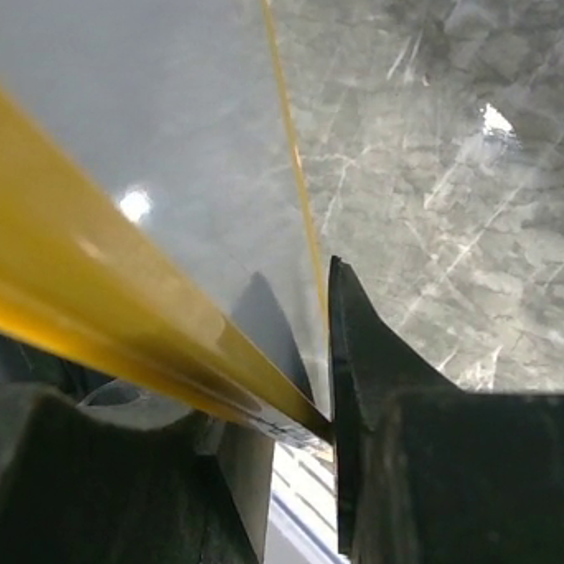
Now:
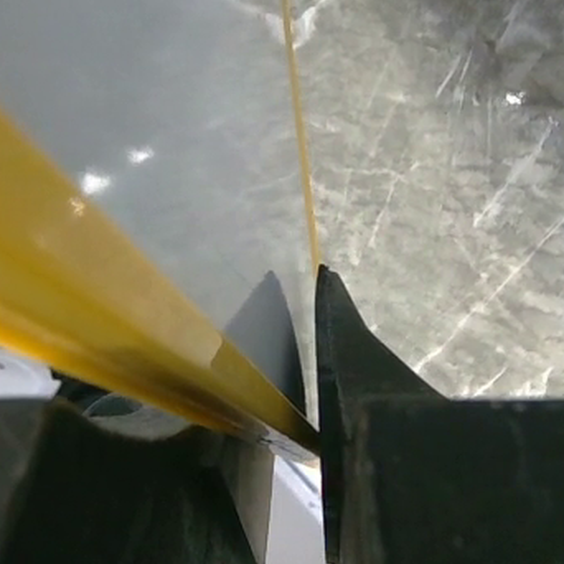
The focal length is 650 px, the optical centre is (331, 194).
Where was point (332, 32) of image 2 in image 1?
[284, 18]
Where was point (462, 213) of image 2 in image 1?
[413, 195]
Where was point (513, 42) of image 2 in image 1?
[461, 21]
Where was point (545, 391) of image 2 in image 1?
[494, 371]
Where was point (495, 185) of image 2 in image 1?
[445, 165]
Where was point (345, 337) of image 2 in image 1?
on the gripper
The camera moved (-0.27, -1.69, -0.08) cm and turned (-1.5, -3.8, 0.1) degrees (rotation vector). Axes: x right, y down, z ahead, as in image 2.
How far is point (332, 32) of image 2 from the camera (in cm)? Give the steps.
In image 1: (284, 18)
Lens distortion: small
With the camera's turn undone = (284, 18) rotated by (1.5, 3.8, -0.1) degrees = (327, 0)
Disparity in y = 0 - 32 = -32 px
Pixels from centre = 0 - 194 = -194 px
Depth = (focal length * move down - pixels from centre * move ahead) / disparity = (650 * (-1.69) - (-194) * (-0.08)) / (-32) = (-1098.5 - 15.52) / (-32) = -1114.02 / (-32) = 34.8 cm
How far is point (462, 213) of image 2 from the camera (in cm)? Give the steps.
In image 1: (413, 195)
Lens distortion: small
With the camera's turn undone = (413, 195) rotated by (1.5, 3.8, -0.1) degrees = (457, 178)
Disparity in y = 178 - 213 = -35 px
Pixels from centre = 178 - 194 = -16 px
Depth = (focal length * move down - pixels from centre * move ahead) / disparity = (650 * (-1.69) - (-16) * (-0.08)) / (-35) = (-1098.5 - 1.28) / (-35) = -1099.78 / (-35) = 31.4 cm
